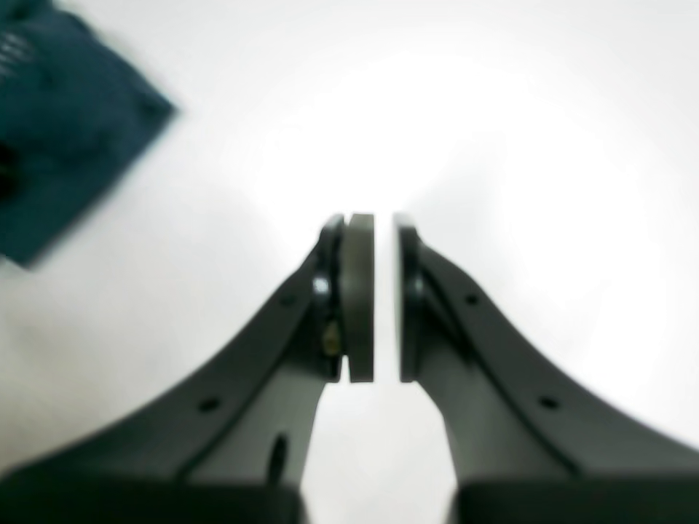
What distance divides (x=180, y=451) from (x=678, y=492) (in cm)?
5.6

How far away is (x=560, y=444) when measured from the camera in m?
0.05

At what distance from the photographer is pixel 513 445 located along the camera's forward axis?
0.189 feet

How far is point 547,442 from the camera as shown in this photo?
0.05 metres

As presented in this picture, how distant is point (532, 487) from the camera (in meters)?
0.04

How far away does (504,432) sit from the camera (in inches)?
2.36

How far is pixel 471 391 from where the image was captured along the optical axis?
72mm

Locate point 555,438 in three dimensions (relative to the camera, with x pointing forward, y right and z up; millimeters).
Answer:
(50, 27, -23)

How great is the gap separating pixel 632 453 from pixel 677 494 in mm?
11

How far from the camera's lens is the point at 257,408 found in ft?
0.21

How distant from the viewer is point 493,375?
0.06 m

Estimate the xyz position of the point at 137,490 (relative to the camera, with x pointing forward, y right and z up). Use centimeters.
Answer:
(4.1, -2.1, -2.3)

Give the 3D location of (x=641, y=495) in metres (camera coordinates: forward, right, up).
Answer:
(0.037, 0.029, -0.023)

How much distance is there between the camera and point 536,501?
38 millimetres
